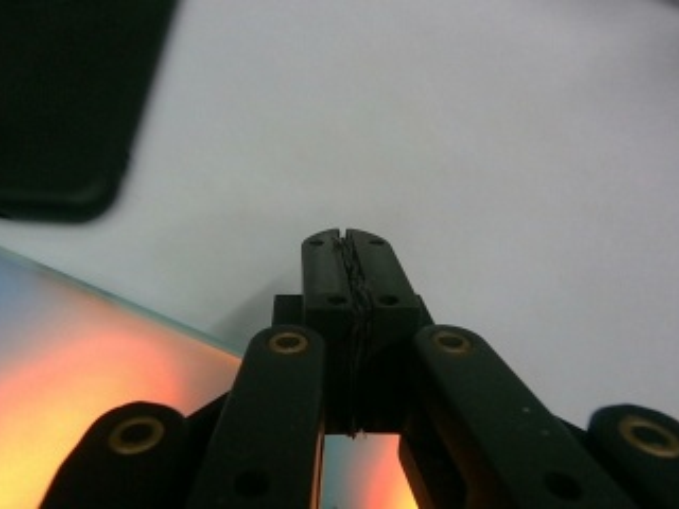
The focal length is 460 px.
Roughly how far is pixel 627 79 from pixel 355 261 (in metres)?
0.18

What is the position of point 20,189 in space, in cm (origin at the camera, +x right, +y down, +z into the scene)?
(-9.4, -1.9, 12.7)

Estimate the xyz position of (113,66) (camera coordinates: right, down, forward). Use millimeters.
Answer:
(-81, -67, 158)

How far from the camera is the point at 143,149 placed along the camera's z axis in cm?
15.2

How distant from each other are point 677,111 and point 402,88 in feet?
0.37

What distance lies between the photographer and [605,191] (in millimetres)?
168

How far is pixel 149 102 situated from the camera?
0.538 feet

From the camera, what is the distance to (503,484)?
4.8cm

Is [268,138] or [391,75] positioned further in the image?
[391,75]

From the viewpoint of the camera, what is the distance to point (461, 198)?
15.8 cm

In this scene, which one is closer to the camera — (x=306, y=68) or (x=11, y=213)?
(x=11, y=213)

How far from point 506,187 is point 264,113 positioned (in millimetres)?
89

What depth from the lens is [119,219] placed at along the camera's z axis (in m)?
0.14

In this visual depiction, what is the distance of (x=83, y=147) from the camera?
0.14 m

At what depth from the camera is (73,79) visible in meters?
0.15

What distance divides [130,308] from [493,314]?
102 millimetres

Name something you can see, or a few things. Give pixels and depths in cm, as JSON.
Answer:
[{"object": "iridescent phone case", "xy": [9, 372], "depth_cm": 10.8}]

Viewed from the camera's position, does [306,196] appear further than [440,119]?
No
